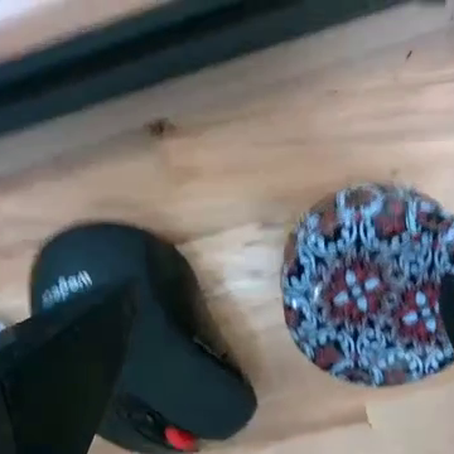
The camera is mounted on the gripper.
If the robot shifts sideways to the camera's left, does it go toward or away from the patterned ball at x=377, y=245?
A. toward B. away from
B

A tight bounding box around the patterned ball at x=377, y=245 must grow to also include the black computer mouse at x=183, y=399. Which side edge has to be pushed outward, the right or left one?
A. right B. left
B

